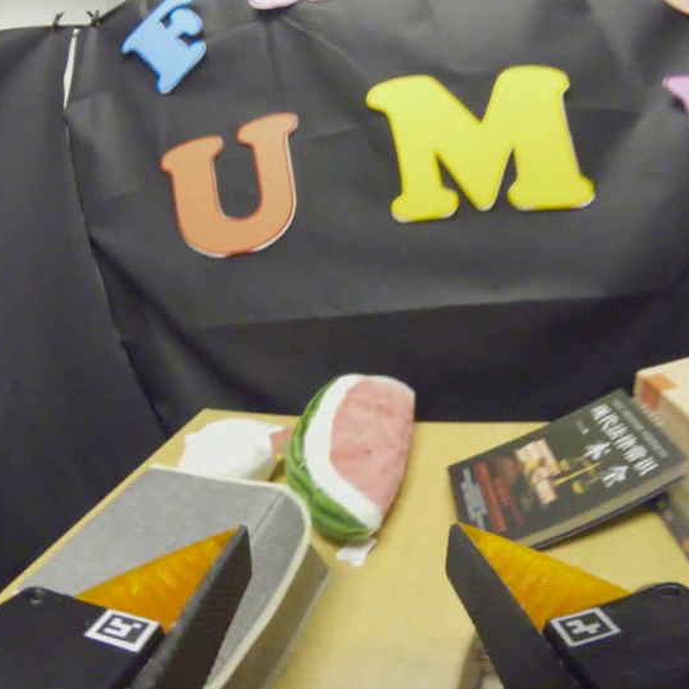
Operator: Given the plush watermelon slice at (355, 427) and the dark book at (569, 474), return the one farther from the camera. Use a full sentence.
Robot: Between the dark book at (569, 474) and the plush watermelon slice at (355, 427), the one that lies farther from the camera is the plush watermelon slice.
Operator: Let's figure out how wide the plush watermelon slice at (355, 427) is. Use a full sentence.
Robot: Measured across, the plush watermelon slice at (355, 427) comes to 145mm.
